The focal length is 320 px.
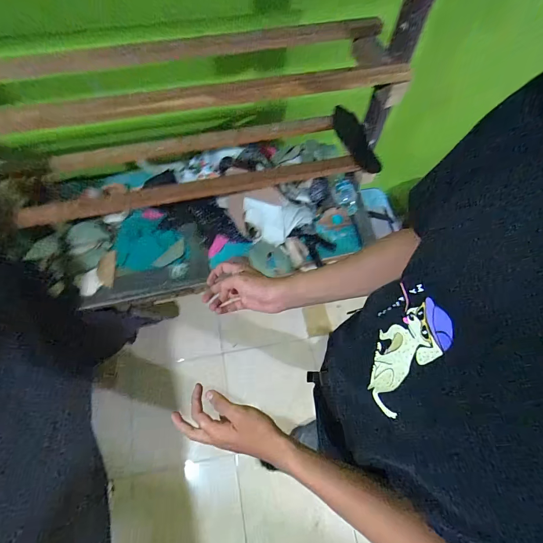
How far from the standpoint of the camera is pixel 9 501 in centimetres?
112.8

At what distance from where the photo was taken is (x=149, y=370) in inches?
58.25

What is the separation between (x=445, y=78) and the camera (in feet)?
3.295

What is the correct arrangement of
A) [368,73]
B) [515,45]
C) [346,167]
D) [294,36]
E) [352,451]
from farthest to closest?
1. [515,45]
2. [346,167]
3. [294,36]
4. [368,73]
5. [352,451]

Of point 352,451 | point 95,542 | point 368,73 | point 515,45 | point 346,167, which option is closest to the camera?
point 352,451

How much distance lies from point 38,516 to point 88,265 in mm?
968

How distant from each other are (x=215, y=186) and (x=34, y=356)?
0.936m

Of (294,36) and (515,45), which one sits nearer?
(294,36)

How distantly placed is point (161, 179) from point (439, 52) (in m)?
0.920

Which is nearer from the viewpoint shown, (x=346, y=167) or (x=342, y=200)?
(x=346, y=167)

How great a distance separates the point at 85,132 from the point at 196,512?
1527mm

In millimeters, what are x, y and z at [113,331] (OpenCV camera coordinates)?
(-655, 250, 1339)

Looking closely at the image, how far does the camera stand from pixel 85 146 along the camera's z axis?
3.316 feet

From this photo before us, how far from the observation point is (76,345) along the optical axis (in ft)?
4.057

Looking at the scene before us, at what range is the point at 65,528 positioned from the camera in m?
1.186

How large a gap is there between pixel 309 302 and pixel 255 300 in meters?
0.089

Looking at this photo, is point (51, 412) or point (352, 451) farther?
point (51, 412)

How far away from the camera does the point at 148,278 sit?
0.948 metres

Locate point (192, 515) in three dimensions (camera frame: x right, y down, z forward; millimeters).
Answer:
(-344, 1065, 1413)

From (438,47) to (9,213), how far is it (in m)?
1.278

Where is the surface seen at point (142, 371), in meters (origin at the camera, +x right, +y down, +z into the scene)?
(-0.583, 0.454, 1.463)

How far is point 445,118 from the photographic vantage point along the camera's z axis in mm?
1147

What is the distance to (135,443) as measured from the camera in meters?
1.414
